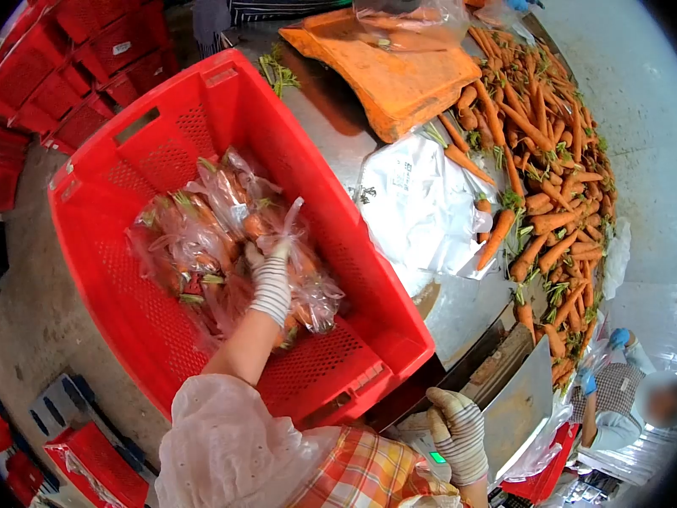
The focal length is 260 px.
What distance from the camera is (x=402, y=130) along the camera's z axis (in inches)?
14.15

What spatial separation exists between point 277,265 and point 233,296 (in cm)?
20.6

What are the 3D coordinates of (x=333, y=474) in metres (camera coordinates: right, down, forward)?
(-0.002, 0.186, 0.160)

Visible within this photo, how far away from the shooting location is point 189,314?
0.542m

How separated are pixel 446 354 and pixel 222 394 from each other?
0.393 meters

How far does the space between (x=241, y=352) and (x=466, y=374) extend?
1.457 feet

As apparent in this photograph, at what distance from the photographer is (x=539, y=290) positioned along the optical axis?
0.535m

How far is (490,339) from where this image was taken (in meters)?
0.479

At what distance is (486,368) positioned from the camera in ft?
1.276

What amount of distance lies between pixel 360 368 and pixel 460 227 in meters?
0.301

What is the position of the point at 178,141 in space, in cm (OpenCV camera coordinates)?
(-33.1, -23.4, 42.7)

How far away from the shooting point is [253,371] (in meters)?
0.323

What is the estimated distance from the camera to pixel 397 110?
0.310 m

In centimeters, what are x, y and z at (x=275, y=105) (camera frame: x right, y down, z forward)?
(-9.0, -21.8, 32.9)

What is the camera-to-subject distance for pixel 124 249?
39.6 centimetres

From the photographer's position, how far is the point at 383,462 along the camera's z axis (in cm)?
19.8
